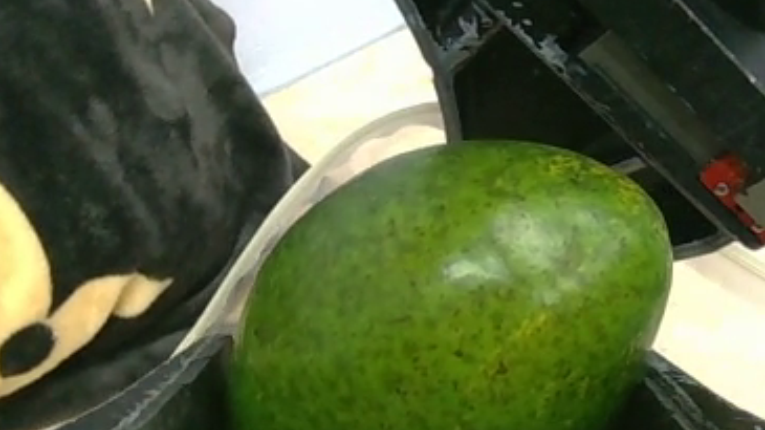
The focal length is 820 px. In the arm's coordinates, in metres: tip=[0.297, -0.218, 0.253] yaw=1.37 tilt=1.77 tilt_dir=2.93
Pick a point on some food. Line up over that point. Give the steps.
Food: at (449, 326)
Going straight down, the gripper lands at: (420, 358)
Error right in the picture ≈ 0.007 m
Error up in the picture ≈ -0.028 m (as if seen from straight overhead; perspective puts the point's pixel above the landing spot)
Picture right, in the arm's axes = (cos(yaw), sin(yaw)) = (cos(1.37), sin(1.37)) = (0.199, 0.980)
Picture up, in the arm's axes = (-sin(yaw), cos(yaw)) = (-0.980, 0.199)
Move = error right · picture right + error up · picture up = 0.007 · (0.199, 0.980) + (-0.028) · (-0.980, 0.199) = (0.029, 0.001) m
Target = tip + move = (0.297, -0.218) + (0.029, 0.001) = (0.326, -0.217) m
Distance to move = √(0.029² + 0.001²) = 0.029 m
Lined up already (within 0.02 m)? 0.029 ≥ 0.02, so no
